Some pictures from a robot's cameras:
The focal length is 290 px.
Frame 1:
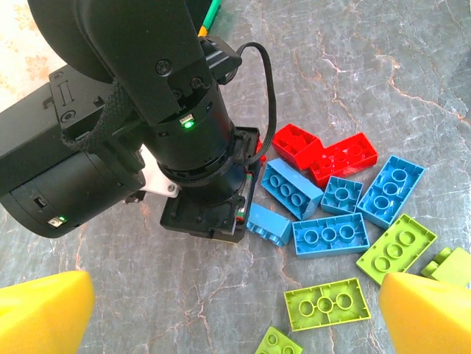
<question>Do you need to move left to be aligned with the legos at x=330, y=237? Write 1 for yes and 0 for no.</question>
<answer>0</answer>
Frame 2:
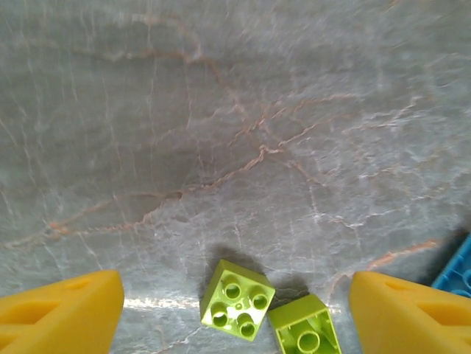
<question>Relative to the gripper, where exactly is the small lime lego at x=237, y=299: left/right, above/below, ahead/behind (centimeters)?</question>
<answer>right 0.1cm, down 5.5cm, forward 4.2cm</answer>
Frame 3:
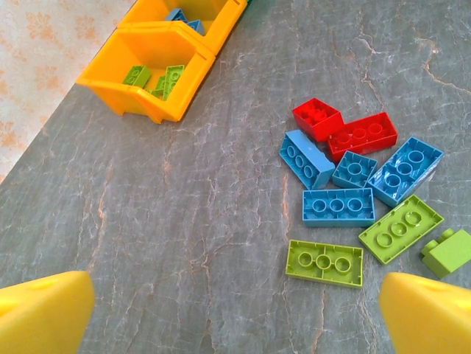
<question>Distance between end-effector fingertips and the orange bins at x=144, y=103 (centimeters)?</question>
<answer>approx. 35.9cm</answer>
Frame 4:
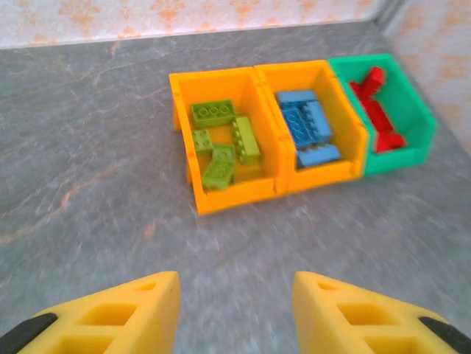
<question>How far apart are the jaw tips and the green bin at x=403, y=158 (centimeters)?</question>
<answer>approx. 43.0cm</answer>
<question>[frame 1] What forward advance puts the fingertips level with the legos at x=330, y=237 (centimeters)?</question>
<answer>approx. 14.9cm</answer>
